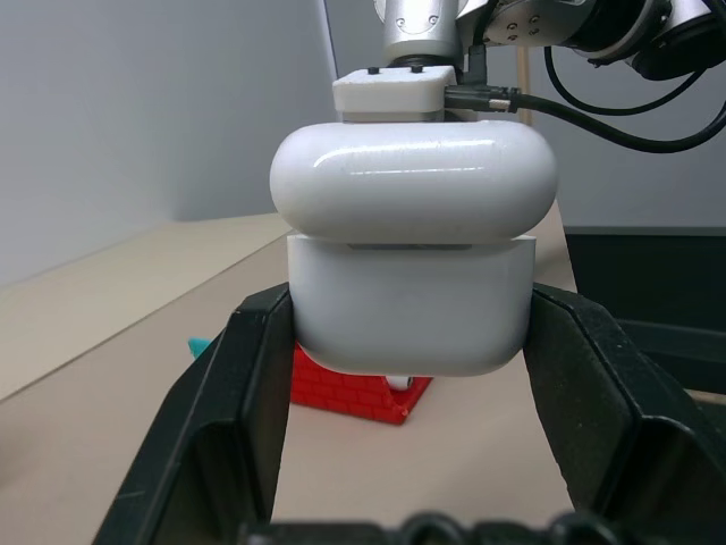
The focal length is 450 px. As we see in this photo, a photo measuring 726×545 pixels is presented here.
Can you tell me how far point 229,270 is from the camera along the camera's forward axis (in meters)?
0.455

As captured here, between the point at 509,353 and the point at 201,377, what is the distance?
0.057 metres

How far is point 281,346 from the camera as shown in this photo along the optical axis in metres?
0.083

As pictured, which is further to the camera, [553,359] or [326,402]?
[326,402]

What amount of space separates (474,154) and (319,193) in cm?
2.6

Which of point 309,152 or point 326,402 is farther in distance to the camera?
point 326,402

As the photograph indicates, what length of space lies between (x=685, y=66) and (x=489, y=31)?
0.461 ft

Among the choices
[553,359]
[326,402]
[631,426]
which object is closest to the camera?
[631,426]

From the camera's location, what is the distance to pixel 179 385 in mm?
65

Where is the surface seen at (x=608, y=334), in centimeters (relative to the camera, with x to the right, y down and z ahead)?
(3.8, 0.9, 7.0)

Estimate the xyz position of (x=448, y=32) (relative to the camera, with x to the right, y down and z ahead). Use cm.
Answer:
(4.8, -13.7, 25.0)

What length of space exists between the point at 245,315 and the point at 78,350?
314 mm

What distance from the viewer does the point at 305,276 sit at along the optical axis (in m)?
0.087

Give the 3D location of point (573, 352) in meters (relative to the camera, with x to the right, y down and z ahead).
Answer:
(0.034, 0.013, 0.072)

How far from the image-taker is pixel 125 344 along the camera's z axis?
12.64 inches

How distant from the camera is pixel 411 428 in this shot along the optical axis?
193mm

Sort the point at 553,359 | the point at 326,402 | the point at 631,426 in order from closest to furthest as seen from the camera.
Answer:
the point at 631,426 → the point at 553,359 → the point at 326,402

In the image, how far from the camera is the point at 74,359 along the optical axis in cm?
31.2

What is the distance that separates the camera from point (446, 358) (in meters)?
0.088

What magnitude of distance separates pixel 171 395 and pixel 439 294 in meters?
0.049

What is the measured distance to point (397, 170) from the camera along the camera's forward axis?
0.240 ft

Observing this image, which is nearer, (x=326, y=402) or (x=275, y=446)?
(x=275, y=446)
